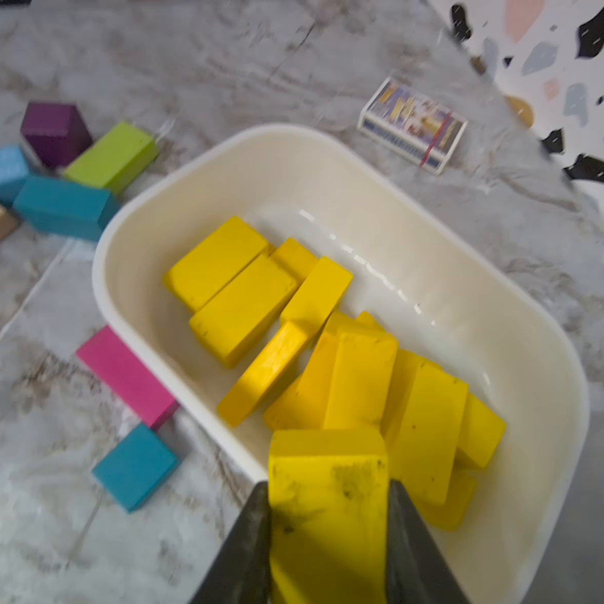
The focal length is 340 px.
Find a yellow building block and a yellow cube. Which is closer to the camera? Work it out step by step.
Yellow building block: at (328, 466), depth ≈ 8.1 cm
Yellow cube: at (239, 313), depth ≈ 19.3 cm
Comparison: 8.1 < 19.3
Closer to the camera: yellow building block
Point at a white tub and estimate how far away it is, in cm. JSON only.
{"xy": [283, 177], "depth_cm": 23.7}
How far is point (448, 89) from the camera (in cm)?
36.4
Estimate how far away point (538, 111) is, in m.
0.38
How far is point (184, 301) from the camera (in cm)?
19.7
